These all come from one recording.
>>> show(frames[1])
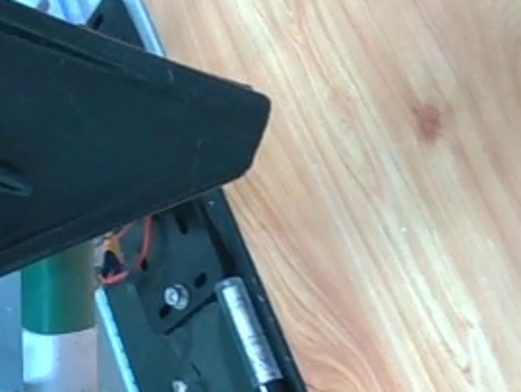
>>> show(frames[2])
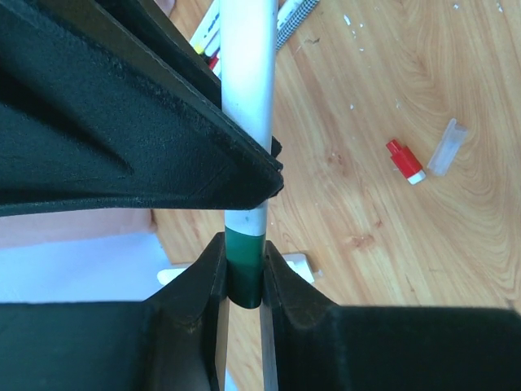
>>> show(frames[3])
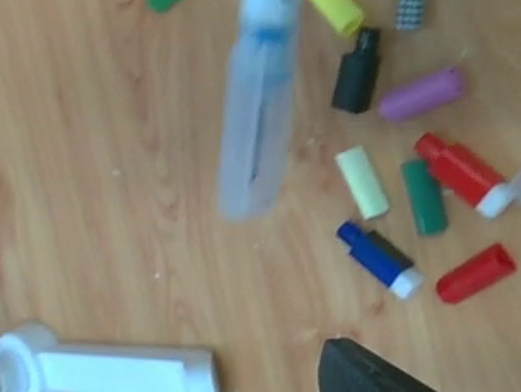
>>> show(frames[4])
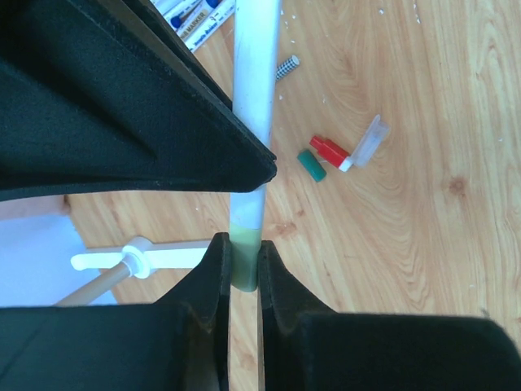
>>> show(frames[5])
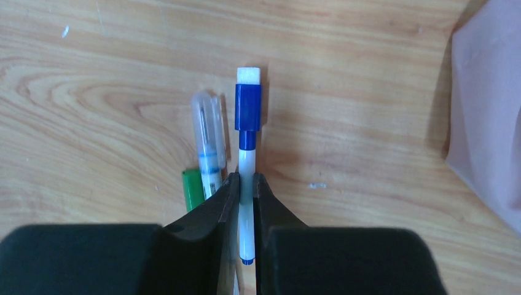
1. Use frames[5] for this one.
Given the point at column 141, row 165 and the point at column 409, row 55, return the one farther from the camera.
The point at column 141, row 165
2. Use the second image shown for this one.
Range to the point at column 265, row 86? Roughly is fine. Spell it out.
Eight centimetres
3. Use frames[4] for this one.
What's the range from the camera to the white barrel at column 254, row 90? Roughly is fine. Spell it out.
Ten centimetres
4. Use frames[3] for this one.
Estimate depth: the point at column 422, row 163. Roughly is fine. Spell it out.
Thirty-one centimetres
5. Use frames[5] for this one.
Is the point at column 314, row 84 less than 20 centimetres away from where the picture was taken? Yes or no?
Yes
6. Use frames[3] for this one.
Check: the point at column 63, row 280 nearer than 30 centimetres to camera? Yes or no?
No
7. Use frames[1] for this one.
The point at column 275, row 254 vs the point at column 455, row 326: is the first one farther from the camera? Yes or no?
Yes
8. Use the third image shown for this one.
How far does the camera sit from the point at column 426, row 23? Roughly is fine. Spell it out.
Thirty centimetres
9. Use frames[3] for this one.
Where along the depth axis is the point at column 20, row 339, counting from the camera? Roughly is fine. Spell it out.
Forty-nine centimetres
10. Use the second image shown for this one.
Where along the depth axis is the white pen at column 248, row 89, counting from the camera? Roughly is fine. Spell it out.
Eight centimetres
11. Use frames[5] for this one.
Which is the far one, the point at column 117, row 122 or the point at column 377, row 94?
The point at column 117, row 122
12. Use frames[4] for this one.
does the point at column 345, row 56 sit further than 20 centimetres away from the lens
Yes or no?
Yes
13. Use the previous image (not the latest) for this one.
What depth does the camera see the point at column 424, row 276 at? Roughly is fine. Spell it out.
Thirty-three centimetres
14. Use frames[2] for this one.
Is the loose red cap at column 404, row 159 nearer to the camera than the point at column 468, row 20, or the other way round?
The point at column 468, row 20
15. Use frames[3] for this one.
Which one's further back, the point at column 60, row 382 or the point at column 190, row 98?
The point at column 60, row 382
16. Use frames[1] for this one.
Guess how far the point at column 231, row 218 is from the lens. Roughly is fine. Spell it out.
Forty-four centimetres
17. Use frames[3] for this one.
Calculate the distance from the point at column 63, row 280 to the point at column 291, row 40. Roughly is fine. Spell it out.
Thirty-eight centimetres
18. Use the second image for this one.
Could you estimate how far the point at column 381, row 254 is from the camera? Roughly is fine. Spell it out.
Thirty-six centimetres
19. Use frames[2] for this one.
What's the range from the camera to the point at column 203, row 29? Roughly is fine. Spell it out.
Thirty-seven centimetres
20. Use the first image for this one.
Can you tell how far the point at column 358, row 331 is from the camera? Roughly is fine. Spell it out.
Thirty-eight centimetres
